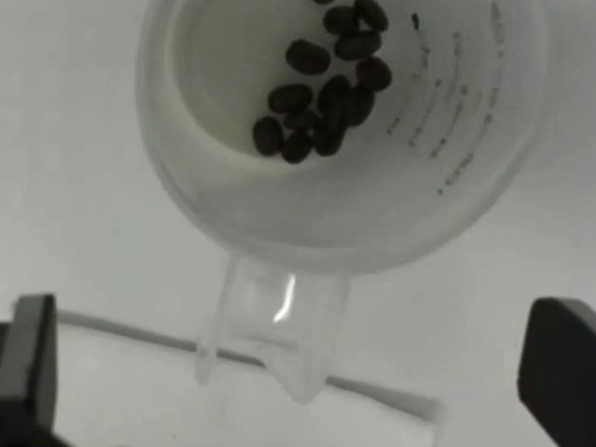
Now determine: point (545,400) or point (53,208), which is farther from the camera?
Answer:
Point (53,208).
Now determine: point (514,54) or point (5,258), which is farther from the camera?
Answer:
Point (5,258).
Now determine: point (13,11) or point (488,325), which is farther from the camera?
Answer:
Point (488,325).
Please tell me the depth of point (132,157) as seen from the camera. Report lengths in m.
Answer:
0.260 m.
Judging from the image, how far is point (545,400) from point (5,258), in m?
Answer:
0.168 m.
